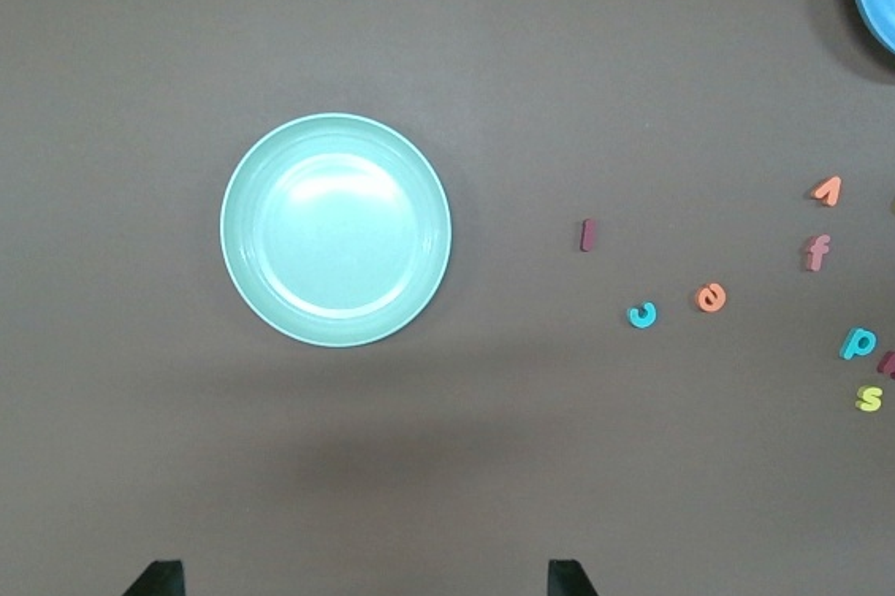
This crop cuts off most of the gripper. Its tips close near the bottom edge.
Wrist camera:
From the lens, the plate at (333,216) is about 0.54 m away.
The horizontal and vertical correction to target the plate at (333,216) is 0.06 m to the left and 0.14 m up.
